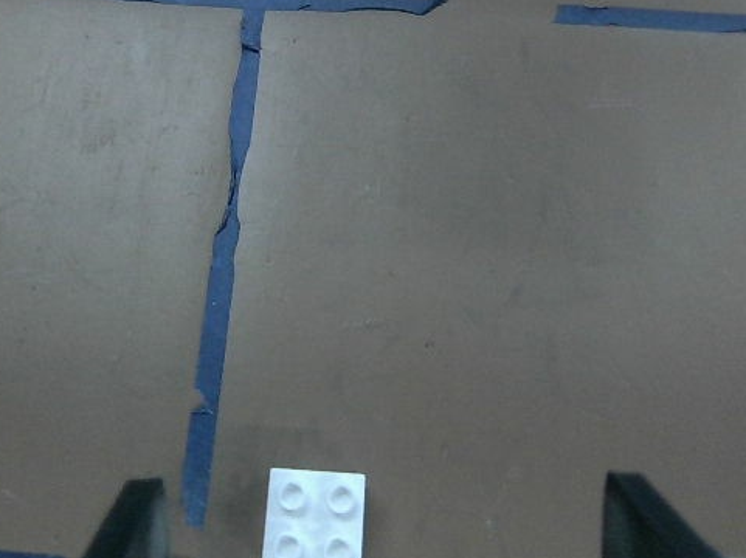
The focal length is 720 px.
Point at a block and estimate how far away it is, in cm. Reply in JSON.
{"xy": [315, 509], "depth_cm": 23.2}
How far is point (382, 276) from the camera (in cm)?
28.0
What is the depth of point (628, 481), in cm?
13.9
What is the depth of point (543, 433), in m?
0.259
